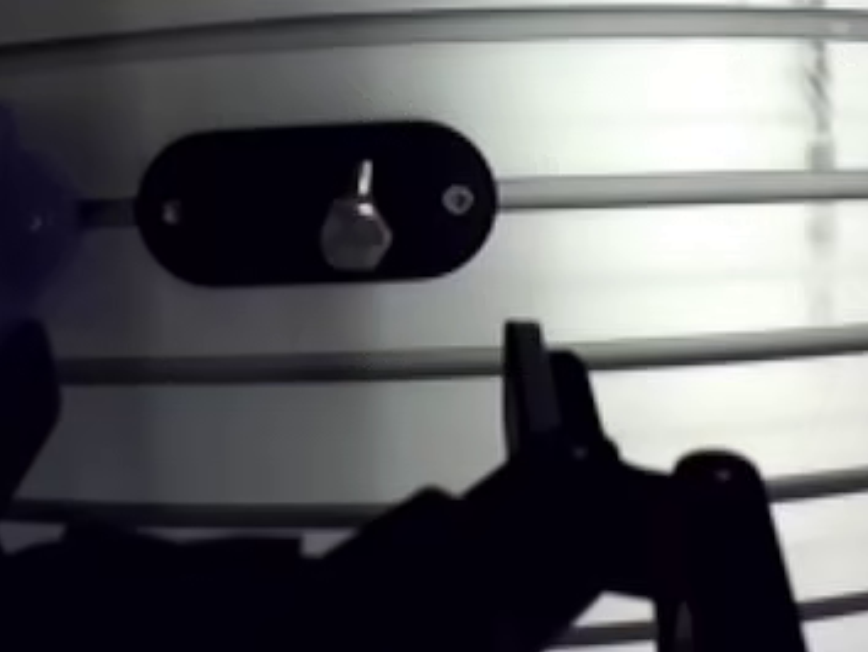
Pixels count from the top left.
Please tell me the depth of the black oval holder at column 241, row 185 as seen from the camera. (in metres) About 0.264 metres.
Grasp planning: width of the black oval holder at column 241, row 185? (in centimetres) 4.5 centimetres wide.
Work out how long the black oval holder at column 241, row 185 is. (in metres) I'd put the black oval holder at column 241, row 185 at 0.105 metres.
